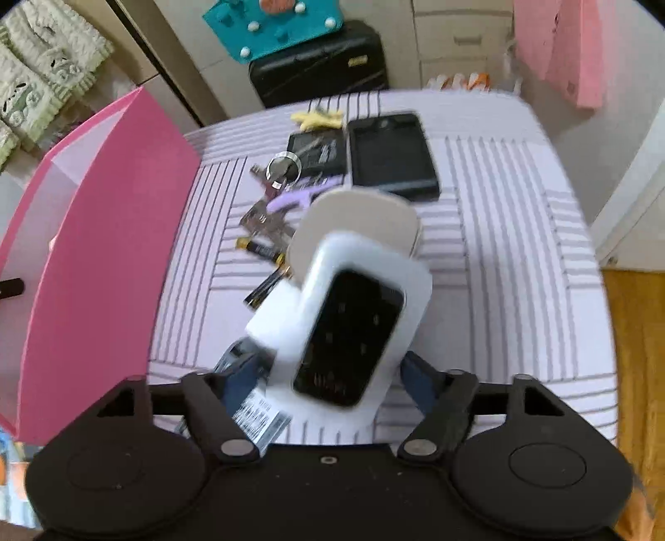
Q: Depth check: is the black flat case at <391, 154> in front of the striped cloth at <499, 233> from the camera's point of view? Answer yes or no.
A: no
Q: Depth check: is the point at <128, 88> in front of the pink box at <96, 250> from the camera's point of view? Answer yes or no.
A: no
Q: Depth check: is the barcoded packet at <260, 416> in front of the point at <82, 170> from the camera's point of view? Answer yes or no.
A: yes
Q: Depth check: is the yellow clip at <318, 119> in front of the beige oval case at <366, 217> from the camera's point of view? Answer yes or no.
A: no
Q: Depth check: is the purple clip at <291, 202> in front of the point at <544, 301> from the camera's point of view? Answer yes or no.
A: no
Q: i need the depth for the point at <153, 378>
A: The camera is 0.211m from the point at <153, 378>.
